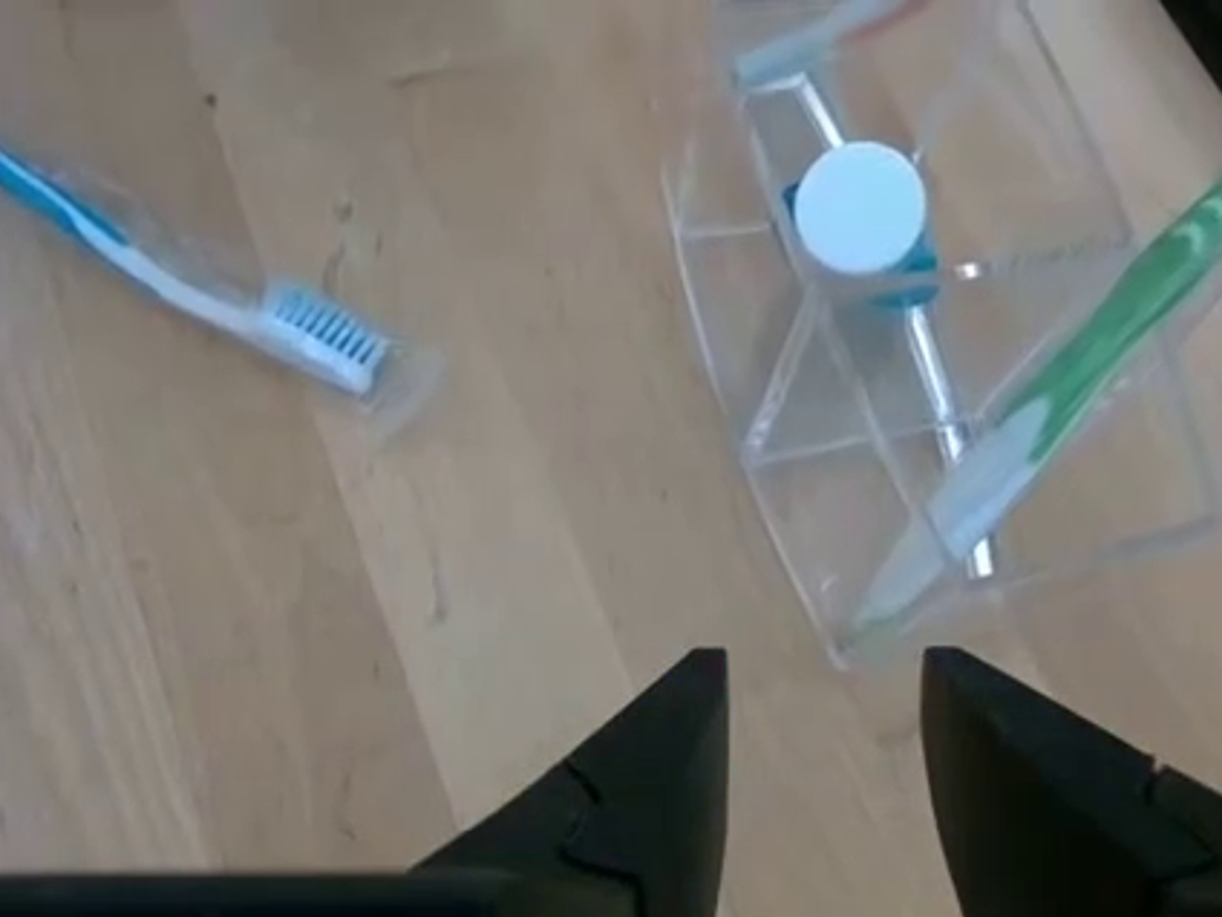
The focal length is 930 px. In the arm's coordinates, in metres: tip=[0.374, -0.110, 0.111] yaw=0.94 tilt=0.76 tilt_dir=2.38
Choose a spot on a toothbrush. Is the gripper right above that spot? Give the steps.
Toothbrush: at (298, 327)
Where the gripper would land: (724, 792)
Gap right in the image ≈ -0.103 m
Gap up in the image ≈ 0.102 m
Image right, in the arm's axes = (cos(yaw), sin(yaw)) = (cos(0.94), sin(0.94)) = (0.590, 0.808)
Image up, in the arm's axes = (-sin(yaw), cos(yaw)) = (-0.808, 0.590)
Move = gap right * image right + gap up * image up = -0.103 * (0.590, 0.808) + 0.102 * (-0.808, 0.590) = (-0.143, -0.023) m
New position = tip + move = (0.374, -0.110) + (-0.143, -0.023) = (0.231, -0.133) m
Distance to move = sqrt((-0.143)^2 + (-0.023)^2) = 0.145 m
Lined up (within 0.02 m)? 0.145 >= 0.02, so no
